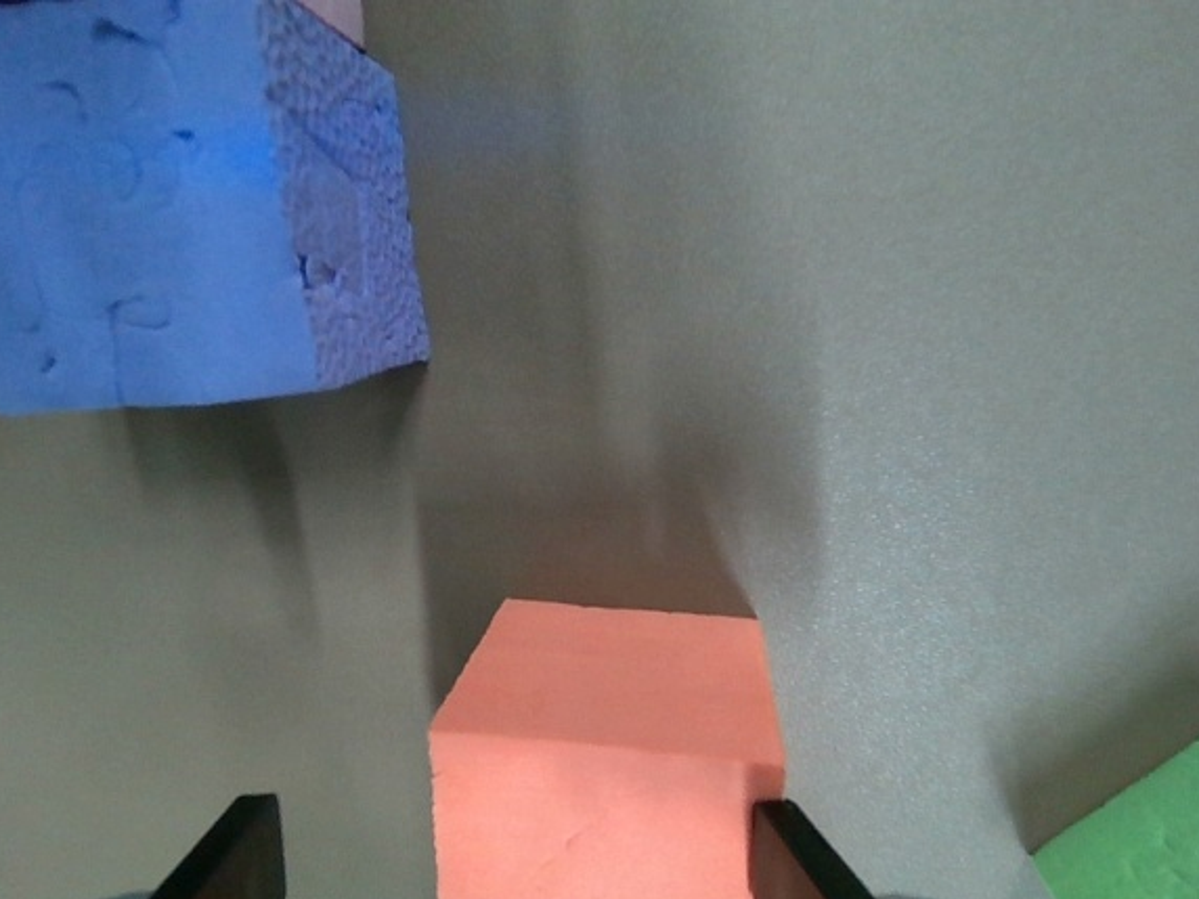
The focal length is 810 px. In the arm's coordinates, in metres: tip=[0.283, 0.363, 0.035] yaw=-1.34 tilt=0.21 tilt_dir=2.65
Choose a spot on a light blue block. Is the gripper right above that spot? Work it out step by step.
Light blue block: pixel (162, 183)
Going straight down, the gripper lands at: (521, 801)
Gap right in the image ≈ -0.047 m
Gap up in the image ≈ 0.116 m
Image right, in the arm's axes = (cos(yaw), sin(yaw)) = (cos(-1.34), sin(-1.34)) = (0.229, -0.973)
Image up, in the arm's axes = (-sin(yaw), cos(yaw)) = (0.973, 0.229)
Move = gap right · image right + gap up · image up = -0.047 · (0.229, -0.973) + 0.116 · (0.973, 0.229) = (0.102, 0.072) m
New position = tip + move = (0.283, 0.363) + (0.102, 0.072) = (0.385, 0.435) m
Length of the move = √(0.102² + 0.072²) = 0.125 m
Lined up (within 0.02 m)? 0.125 ≥ 0.02, so no
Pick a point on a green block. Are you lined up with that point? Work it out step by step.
Green block: pixel (1145, 870)
Going straight down, the gripper lands at: (521, 801)
Gap right in the image ≈ 0.132 m
Gap up in the image ≈ -0.022 m
Image right, in the arm's axes = (cos(yaw), sin(yaw)) = (cos(-1.34), sin(-1.34)) = (0.229, -0.973)
Image up, in the arm's axes = (-sin(yaw), cos(yaw)) = (0.973, 0.229)
Move = gap right · image right + gap up · image up = 0.132 · (0.229, -0.973) + (-0.022) · (0.973, 0.229) = (0.009, -0.133) m
New position = tip + move = (0.283, 0.363) + (0.009, -0.133) = (0.292, 0.230) m
Length of the move = √(0.009² + (-0.133)²) = 0.133 m
Lined up (within 0.02 m)? 0.133 ≥ 0.02, so no
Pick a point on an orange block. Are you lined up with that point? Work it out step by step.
Orange block: pixel (604, 742)
Going straight down, the gripper lands at: (521, 801)
Gap right in the image ≈ 0.018 m
Gap up in the image ≈ 0.025 m
Image right, in the arm's axes = (cos(yaw), sin(yaw)) = (cos(-1.34), sin(-1.34)) = (0.229, -0.973)
Image up, in the arm's axes = (-sin(yaw), cos(yaw)) = (0.973, 0.229)
Move = gap right · image right + gap up · image up = 0.018 · (0.229, -0.973) + 0.025 · (0.973, 0.229) = (0.028, -0.012) m
New position = tip + move = (0.283, 0.363) + (0.028, -0.012) = (0.311, 0.351) m
Length of the move = √(0.028² + (-0.012)²) = 0.030 m
Lined up (within 0.02 m)? 0.030 ≥ 0.02, so no
